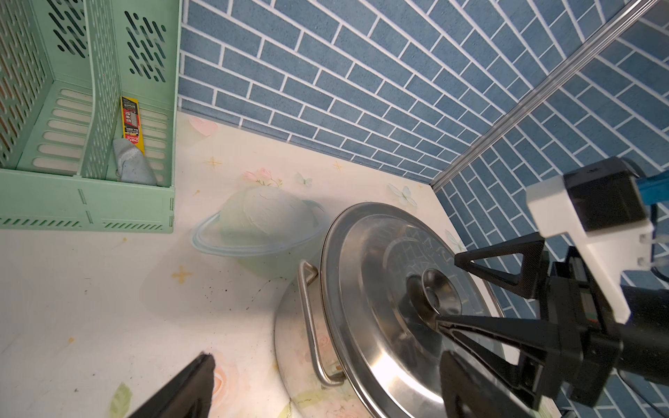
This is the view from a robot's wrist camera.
Input: Side offset from my fingertips to the pot located at 359,344? Measure in centimetres. A rough figure will do.
Output: right by 3
Input: how far ahead along the gripper direction is the pot located at 359,344
Measure in centimetres. A rough figure will do.
Output: 7
